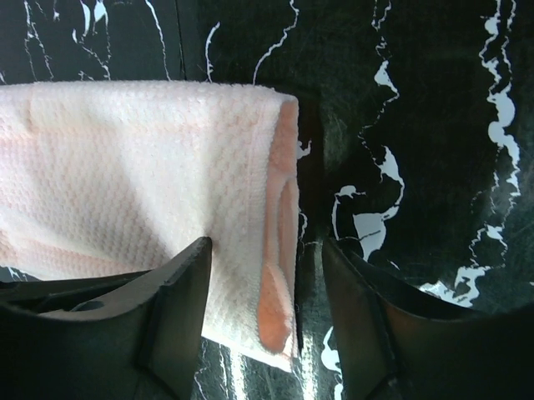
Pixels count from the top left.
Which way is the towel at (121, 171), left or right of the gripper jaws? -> I'd say left.
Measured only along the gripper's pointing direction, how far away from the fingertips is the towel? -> It's 0.034 meters.
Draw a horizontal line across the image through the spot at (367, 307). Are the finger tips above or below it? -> In the image, the finger tips are above the spot at (367, 307).
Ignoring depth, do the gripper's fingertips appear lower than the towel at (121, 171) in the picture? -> Yes.
